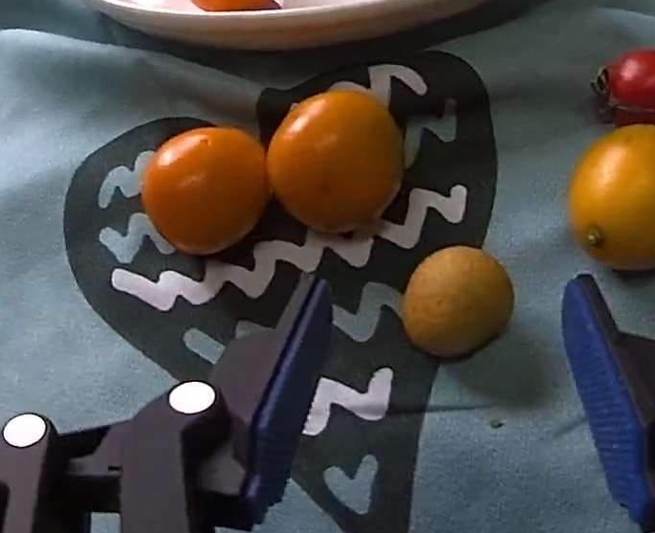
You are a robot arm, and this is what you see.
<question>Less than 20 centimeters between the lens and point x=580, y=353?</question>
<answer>Yes</answer>
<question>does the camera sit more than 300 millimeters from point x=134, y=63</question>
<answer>No</answer>
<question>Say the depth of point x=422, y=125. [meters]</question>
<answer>It's roughly 0.186 meters from the lens.</answer>
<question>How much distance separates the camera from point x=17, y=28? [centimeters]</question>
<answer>Roughly 25.0 centimeters.</answer>
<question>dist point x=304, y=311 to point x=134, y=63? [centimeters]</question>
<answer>Roughly 13.1 centimeters.</answer>
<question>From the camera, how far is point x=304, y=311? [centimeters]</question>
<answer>10.7 centimeters, roughly.</answer>
